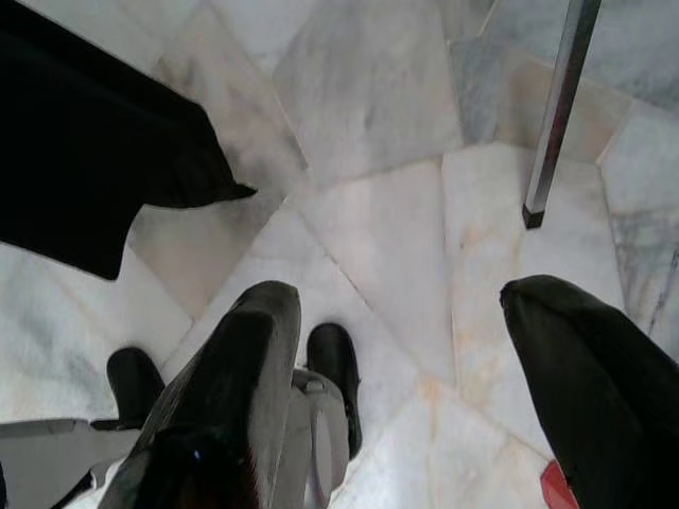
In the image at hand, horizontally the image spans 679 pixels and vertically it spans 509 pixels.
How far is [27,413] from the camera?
2.309ft

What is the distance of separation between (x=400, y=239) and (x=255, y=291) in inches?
23.76

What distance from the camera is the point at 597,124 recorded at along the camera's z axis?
0.678 meters

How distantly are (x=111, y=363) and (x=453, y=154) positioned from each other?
2.125 ft

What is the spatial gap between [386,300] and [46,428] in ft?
1.504

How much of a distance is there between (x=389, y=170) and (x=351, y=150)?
0.071 metres

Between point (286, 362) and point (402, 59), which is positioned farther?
point (402, 59)

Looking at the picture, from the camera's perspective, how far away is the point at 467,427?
66.0 cm

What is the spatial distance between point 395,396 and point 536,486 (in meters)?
0.252

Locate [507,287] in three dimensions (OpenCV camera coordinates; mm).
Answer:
(40, 9, 99)

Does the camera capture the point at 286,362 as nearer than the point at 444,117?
Yes

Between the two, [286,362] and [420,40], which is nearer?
[286,362]

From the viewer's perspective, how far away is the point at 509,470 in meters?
0.653

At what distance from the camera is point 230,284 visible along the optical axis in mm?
694

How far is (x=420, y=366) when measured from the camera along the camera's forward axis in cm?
66.9

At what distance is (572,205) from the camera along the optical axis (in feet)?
2.210

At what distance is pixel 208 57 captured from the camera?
0.720 m

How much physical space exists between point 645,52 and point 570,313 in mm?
825

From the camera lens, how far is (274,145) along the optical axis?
70.3 cm

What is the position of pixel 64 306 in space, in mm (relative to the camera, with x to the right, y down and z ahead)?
(-458, 97, 706)

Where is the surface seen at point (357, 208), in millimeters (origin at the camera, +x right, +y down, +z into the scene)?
(30, -66, 689)
